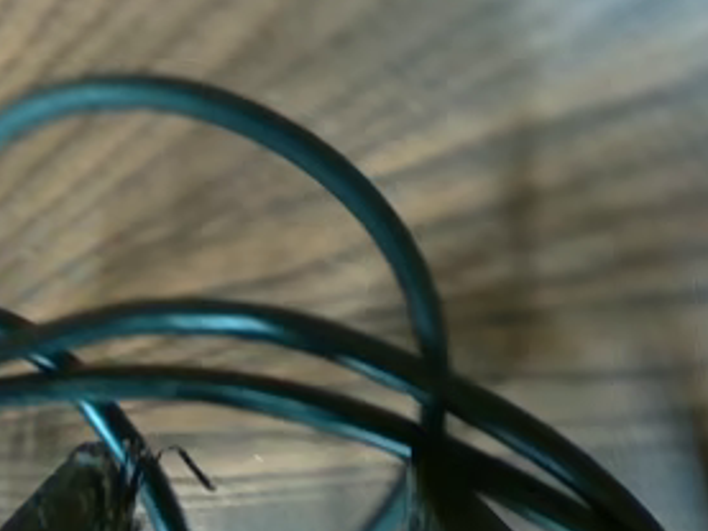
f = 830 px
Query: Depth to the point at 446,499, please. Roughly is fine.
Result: The camera is 0.08 m from the point at 446,499.
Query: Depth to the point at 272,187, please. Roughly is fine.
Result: The camera is 0.15 m from the point at 272,187.
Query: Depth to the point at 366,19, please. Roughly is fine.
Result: The camera is 0.12 m from the point at 366,19.
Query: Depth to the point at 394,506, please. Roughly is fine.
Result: The camera is 0.16 m from the point at 394,506.
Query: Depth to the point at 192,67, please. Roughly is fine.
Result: The camera is 0.14 m from the point at 192,67.
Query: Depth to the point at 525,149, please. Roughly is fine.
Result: The camera is 0.12 m from the point at 525,149.
